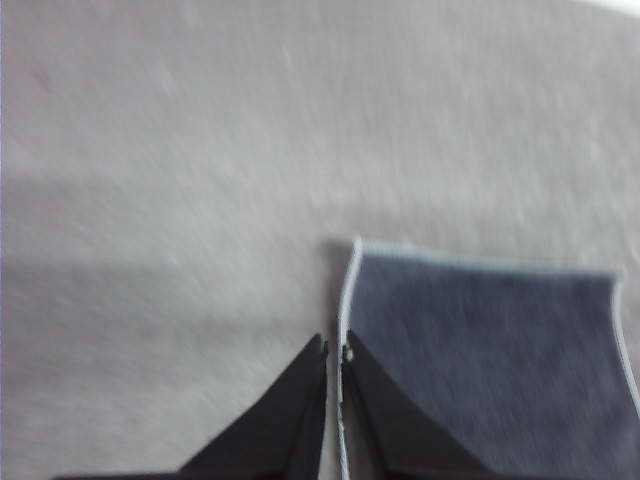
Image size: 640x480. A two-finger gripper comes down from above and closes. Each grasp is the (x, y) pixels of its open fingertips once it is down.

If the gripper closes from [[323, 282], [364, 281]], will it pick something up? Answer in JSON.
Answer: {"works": true}

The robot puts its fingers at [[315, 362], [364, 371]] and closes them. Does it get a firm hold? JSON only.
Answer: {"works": false, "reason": "misses"}

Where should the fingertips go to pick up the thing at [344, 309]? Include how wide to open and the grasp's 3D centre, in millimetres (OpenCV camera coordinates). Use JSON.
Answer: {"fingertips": [[335, 245], [355, 354]], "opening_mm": 75, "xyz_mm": [8, 39, 302]}

